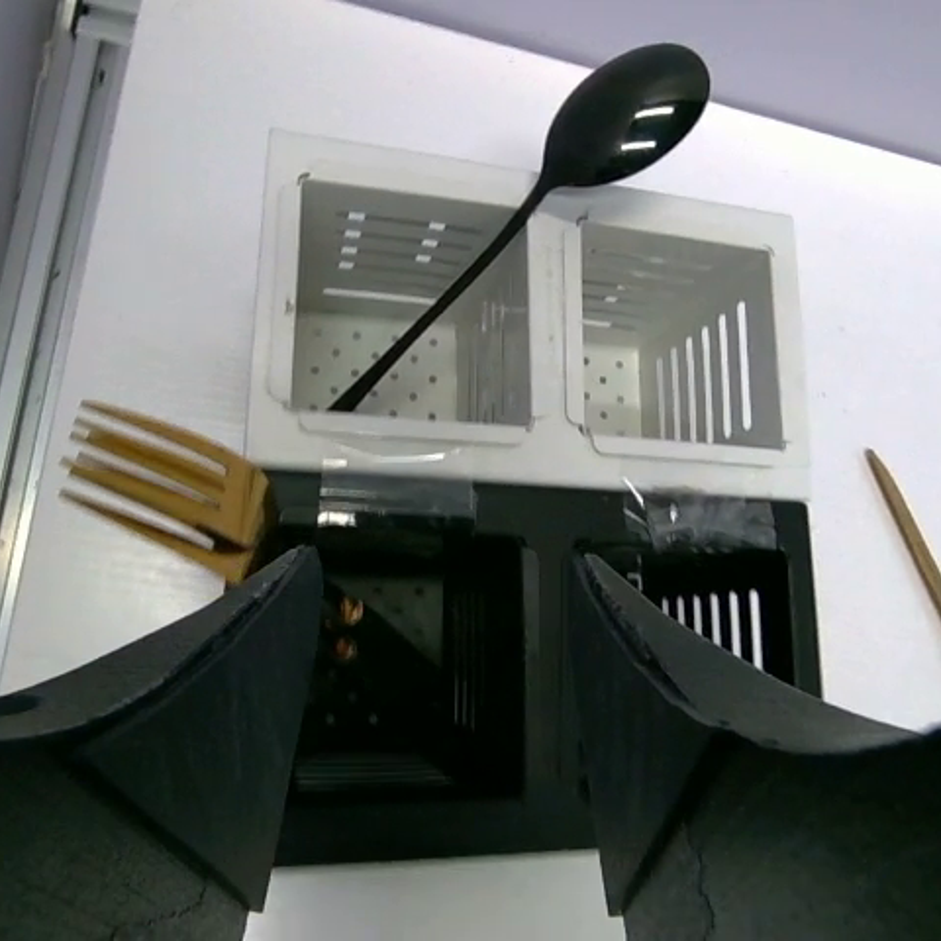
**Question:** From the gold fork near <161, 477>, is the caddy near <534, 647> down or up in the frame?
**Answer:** down

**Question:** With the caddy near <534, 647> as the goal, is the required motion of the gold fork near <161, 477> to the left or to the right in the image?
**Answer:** right

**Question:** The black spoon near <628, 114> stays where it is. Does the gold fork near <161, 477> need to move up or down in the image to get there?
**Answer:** up

